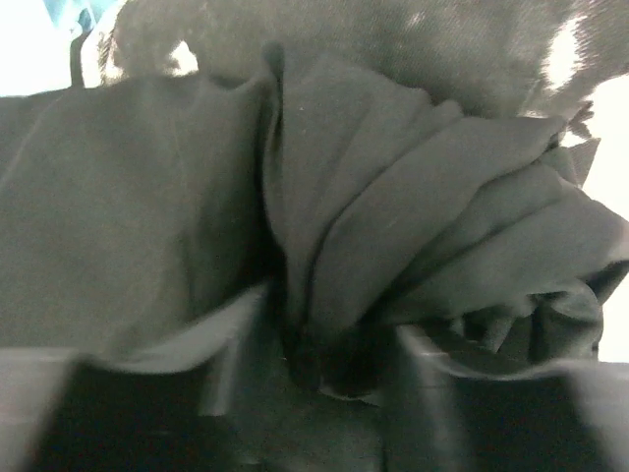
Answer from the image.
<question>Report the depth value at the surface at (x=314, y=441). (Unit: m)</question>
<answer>0.126 meters</answer>
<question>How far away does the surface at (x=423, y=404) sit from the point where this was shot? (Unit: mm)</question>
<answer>79 millimeters</answer>
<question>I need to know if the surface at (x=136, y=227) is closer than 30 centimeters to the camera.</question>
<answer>Yes</answer>
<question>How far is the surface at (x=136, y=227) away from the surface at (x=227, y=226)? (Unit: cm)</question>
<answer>3.3 centimeters</answer>
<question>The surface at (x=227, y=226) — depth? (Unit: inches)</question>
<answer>5.0 inches</answer>
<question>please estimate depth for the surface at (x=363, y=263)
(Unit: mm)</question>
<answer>100 millimeters</answer>
